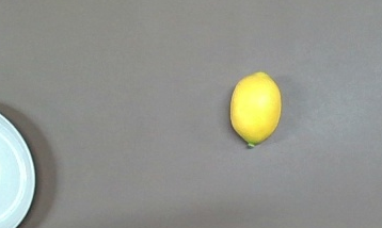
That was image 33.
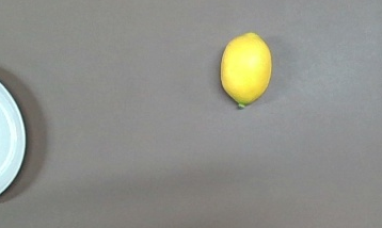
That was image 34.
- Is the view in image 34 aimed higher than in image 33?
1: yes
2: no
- 2
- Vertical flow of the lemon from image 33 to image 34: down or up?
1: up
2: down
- 1
